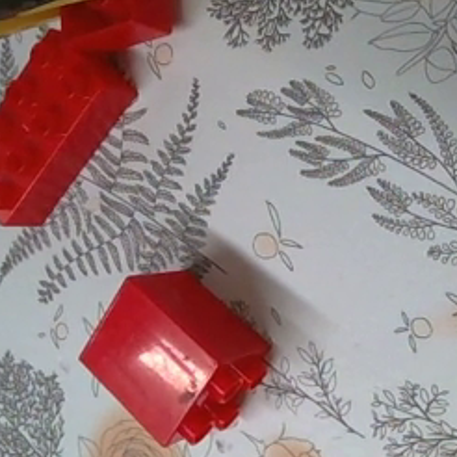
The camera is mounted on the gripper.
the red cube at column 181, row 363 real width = 51 mm
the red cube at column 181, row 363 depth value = 198 mm
